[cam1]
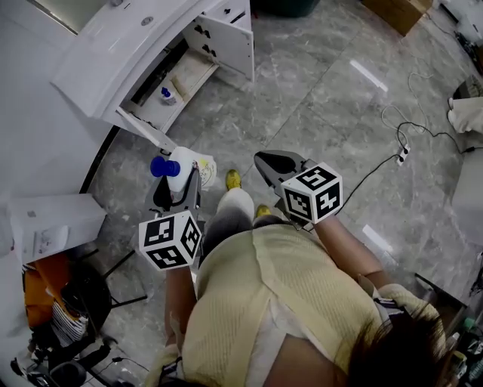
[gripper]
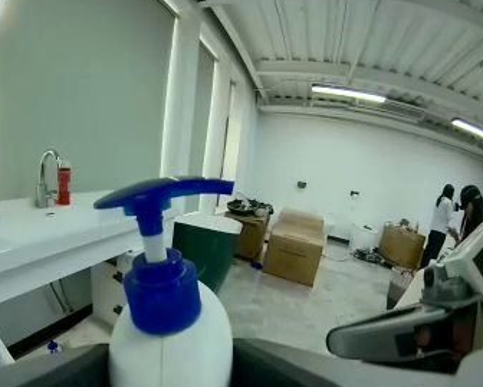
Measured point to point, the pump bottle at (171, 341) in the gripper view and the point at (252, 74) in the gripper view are 4378mm apart.
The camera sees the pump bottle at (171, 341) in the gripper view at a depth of 61mm.
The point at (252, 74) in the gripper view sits 3856mm from the camera.
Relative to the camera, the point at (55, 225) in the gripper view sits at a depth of 513mm.
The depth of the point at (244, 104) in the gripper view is 4032mm.
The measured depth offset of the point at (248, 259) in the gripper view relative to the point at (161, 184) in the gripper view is 2688mm.
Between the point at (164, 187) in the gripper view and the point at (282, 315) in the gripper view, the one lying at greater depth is the point at (282, 315) in the gripper view.
